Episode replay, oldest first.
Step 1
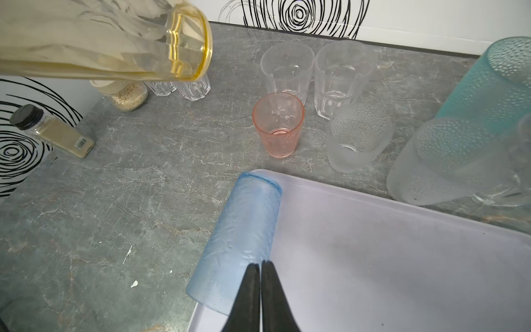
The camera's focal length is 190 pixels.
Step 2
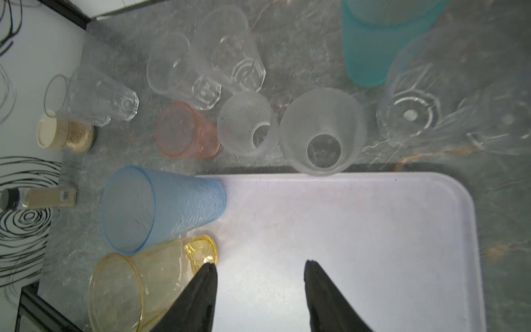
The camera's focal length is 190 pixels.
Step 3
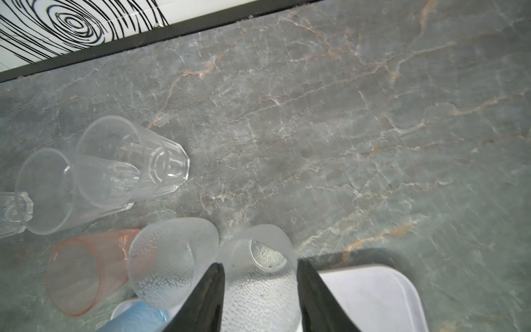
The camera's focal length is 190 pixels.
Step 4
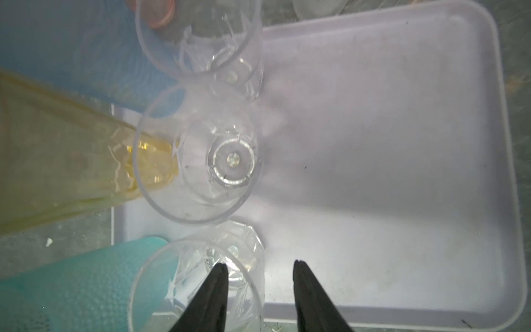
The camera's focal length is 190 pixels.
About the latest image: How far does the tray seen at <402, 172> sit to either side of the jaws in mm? Right: 138 millimetres.
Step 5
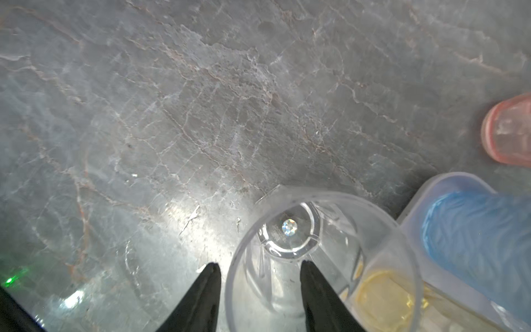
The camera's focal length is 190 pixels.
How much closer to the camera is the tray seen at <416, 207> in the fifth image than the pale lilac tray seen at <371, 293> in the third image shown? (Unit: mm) 48 millimetres.
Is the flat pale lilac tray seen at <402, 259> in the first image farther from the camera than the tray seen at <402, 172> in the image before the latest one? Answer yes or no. Yes.
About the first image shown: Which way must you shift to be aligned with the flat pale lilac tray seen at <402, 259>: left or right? Right.
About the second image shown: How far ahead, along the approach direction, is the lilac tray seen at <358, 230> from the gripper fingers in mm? Around 110 millimetres.
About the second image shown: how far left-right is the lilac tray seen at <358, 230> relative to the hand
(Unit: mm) Right: 127 millimetres.
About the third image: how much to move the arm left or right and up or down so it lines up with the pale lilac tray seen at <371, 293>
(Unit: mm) Right: 124 millimetres, down: 122 millimetres.
